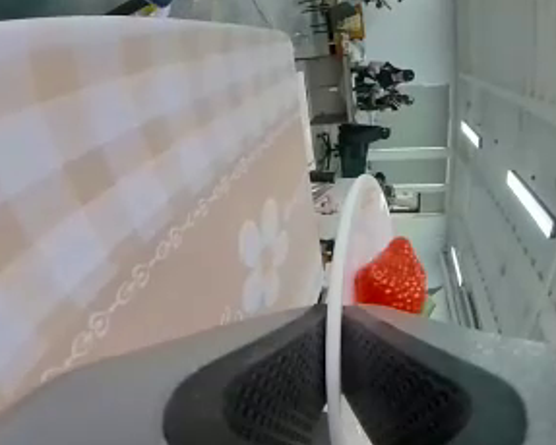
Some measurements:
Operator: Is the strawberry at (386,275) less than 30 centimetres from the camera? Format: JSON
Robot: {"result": true}
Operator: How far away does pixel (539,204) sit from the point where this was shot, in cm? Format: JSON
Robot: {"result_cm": 205.5}
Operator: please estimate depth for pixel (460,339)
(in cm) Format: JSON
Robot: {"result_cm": 7.2}
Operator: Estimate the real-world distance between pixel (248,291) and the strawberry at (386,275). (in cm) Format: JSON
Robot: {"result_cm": 31.0}
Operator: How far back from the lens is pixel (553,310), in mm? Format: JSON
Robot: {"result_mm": 2236}
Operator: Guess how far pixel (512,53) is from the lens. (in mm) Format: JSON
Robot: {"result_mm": 2484}
